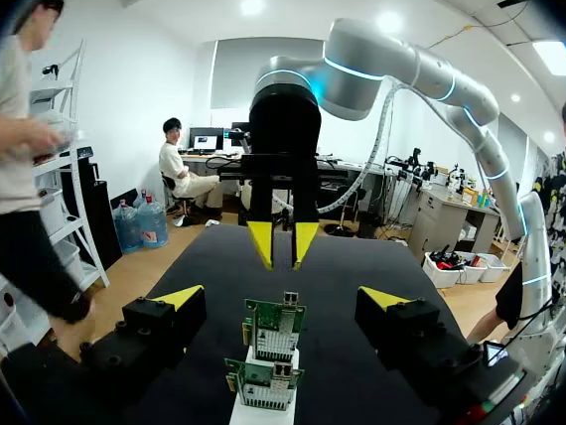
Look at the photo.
pixel column 455, row 195 depth (from camera) - 1.75 m
nearer the camera, pixel column 215, row 207 or pixel column 345, row 264 - pixel column 345, row 264
far object pixel column 385, row 169 vs pixel column 271, row 353 - pixel column 385, row 169
direct distance pixel column 405, row 228–pixel column 271, row 353 - 2.86 m
pixel column 405, row 228 behind pixel column 130, row 232 (depth) - 1.00 m
pixel column 215, row 207 to pixel column 345, row 264 dist - 2.16 m
